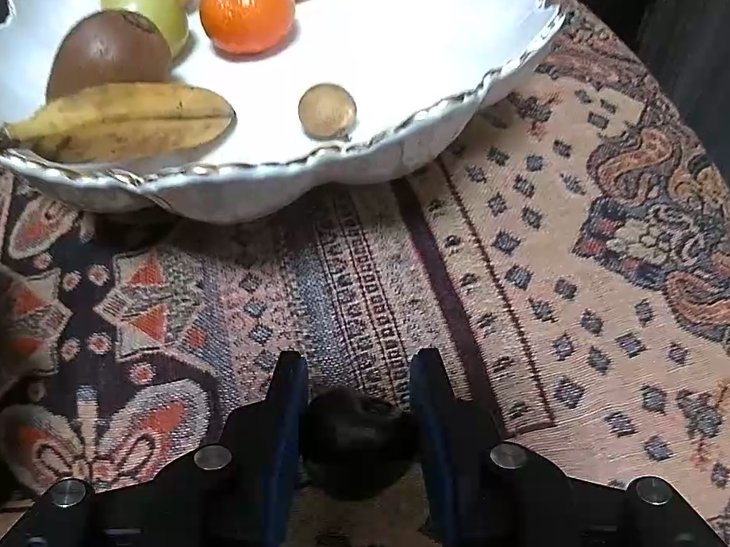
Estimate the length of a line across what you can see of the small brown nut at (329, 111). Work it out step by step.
Physical span ≈ 2.3 cm
Edges: (298, 111), (356, 111)
Span in the image = 356 − 298 = 58 px
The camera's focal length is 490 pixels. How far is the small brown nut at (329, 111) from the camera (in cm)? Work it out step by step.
Depth = focal length × physical span ÷ span in the image = 490 × 2.3 ÷ 58 = 19.4 cm
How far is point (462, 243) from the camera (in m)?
0.180
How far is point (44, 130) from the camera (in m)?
0.127
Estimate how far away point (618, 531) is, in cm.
6.1
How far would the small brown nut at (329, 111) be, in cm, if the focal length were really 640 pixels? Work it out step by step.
Depth = focal length × physical span ÷ span in the image = 640 × 2.3 ÷ 58 = 25.4 cm
